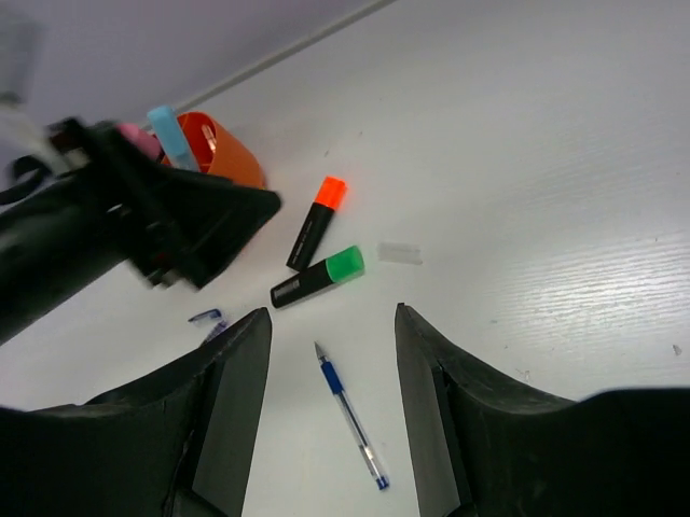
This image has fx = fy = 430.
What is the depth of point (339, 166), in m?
0.473
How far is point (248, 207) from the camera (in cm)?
27.3
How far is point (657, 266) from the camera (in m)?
0.292
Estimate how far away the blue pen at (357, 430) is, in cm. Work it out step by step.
Actual size ≈ 13.6 cm
Endpoints: (314, 343), (385, 488)
Size in pixels = √((385 - 314)² + (488 - 343)²) = 161 px
Depth = focal length · actual size / size in pixels = 430 · 13.6 / 161 = 36.3 cm
